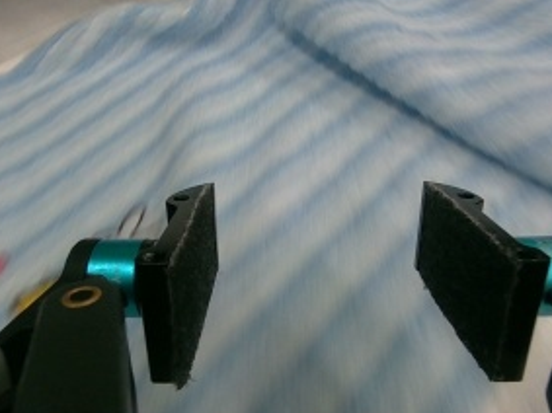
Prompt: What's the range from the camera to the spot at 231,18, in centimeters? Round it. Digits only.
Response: 24

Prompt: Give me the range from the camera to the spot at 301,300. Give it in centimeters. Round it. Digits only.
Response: 14

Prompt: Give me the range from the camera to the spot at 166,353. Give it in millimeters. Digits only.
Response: 71

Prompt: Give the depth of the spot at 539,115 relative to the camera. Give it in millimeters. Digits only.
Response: 187

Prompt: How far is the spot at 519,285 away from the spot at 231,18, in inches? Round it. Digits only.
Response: 9

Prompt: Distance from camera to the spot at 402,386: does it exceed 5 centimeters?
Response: Yes.

